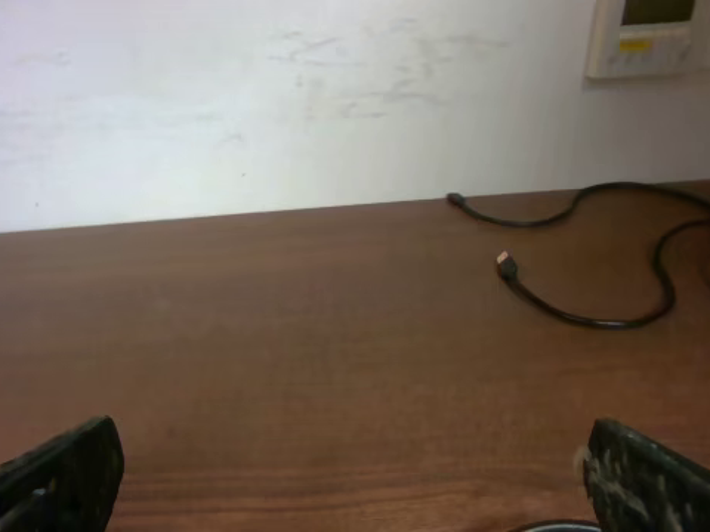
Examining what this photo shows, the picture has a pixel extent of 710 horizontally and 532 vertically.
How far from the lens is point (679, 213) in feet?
1.831

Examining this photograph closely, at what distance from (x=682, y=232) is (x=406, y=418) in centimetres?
40.5

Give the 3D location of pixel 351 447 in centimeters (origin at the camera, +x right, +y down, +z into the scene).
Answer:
(-0.2, 11.3, 30.0)

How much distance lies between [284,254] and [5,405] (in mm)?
276

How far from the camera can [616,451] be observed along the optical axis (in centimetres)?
8.4

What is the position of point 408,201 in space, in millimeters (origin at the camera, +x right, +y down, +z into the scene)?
(71, -84, 631)

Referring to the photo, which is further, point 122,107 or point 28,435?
point 122,107

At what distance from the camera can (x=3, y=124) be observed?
551 millimetres

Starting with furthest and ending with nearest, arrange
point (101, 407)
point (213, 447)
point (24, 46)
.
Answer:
1. point (24, 46)
2. point (101, 407)
3. point (213, 447)

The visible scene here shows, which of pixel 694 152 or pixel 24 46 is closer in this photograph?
pixel 24 46

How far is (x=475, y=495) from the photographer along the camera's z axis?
0.266 meters

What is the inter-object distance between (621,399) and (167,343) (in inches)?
13.61

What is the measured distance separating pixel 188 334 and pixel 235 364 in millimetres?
64

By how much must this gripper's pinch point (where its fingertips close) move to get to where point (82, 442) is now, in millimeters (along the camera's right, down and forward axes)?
(-46, -4, -13)

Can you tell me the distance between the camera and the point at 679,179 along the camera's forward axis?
0.647 meters

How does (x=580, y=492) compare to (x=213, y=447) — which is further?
(x=213, y=447)

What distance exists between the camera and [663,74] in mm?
572

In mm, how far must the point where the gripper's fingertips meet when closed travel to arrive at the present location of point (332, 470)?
210

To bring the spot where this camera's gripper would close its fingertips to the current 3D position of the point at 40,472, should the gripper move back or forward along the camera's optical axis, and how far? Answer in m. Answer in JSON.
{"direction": "back", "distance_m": 0.024}

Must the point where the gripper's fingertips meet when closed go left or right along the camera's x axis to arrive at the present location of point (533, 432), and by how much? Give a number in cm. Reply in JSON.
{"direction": "right", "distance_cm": 11.2}

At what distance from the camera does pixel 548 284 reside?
17.52 inches

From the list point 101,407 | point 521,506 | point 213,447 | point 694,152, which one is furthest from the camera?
point 694,152

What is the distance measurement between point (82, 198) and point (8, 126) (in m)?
0.110

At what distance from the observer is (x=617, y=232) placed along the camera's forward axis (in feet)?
1.723

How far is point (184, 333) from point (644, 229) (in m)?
0.492

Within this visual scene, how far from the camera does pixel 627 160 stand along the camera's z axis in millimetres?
626

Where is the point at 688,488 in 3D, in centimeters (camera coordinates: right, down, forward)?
(4.7, 3.1, 6.6)
